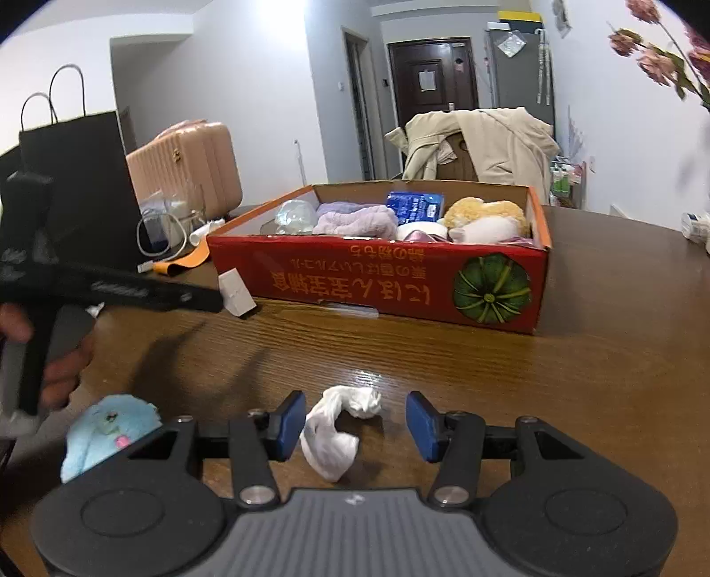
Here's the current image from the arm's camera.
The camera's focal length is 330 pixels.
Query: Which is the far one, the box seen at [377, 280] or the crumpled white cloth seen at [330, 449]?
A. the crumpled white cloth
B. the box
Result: B. the box
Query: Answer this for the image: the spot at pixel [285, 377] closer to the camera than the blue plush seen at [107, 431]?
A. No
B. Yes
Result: A. No
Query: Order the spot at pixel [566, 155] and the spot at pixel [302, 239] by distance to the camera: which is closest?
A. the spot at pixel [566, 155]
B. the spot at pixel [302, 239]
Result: B. the spot at pixel [302, 239]
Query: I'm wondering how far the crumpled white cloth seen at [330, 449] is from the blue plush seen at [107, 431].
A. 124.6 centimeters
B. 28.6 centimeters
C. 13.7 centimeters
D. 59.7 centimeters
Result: C. 13.7 centimeters
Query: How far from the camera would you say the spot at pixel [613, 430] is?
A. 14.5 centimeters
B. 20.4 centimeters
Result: A. 14.5 centimeters
